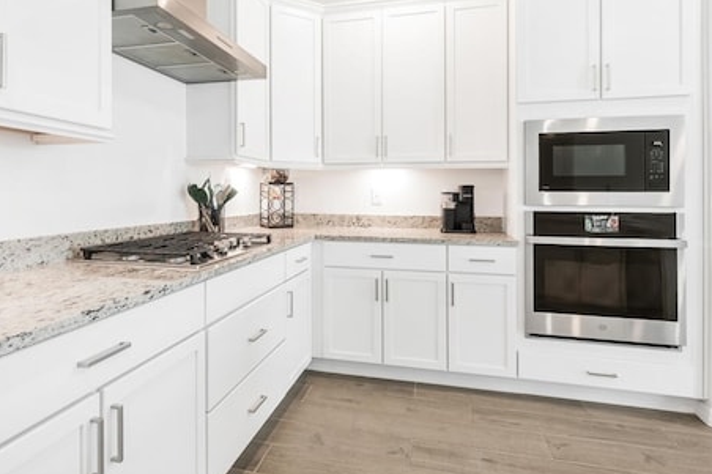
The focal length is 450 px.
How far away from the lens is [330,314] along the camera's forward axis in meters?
2.94

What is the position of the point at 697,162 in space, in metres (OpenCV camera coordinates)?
(1.75, -0.39, 2.48)

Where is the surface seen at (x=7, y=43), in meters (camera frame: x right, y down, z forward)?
(-0.90, -0.50, 1.09)

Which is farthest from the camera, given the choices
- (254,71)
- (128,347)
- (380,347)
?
(380,347)

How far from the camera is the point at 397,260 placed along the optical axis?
2836 millimetres

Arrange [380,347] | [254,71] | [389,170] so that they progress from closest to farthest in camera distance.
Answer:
[254,71]
[380,347]
[389,170]

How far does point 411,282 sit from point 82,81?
6.69ft

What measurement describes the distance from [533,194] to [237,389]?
190cm

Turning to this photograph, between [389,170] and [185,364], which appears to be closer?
[185,364]

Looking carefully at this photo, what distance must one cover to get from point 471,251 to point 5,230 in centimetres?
226

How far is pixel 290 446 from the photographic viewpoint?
6.97 ft

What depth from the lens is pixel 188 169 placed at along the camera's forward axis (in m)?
2.62

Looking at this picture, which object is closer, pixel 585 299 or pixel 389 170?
pixel 585 299

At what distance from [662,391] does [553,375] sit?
0.52 metres

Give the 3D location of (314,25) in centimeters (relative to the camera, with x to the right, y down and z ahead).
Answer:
(-30, -146, 310)

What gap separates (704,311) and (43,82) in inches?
122

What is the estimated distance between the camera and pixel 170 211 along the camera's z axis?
2.45 metres

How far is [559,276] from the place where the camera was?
2.63 m

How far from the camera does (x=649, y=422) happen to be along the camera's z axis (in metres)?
2.50

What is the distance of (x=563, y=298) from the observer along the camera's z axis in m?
2.64

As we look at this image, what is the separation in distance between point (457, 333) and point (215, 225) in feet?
5.17

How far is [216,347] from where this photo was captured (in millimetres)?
1597

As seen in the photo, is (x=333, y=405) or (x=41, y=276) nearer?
(x=41, y=276)
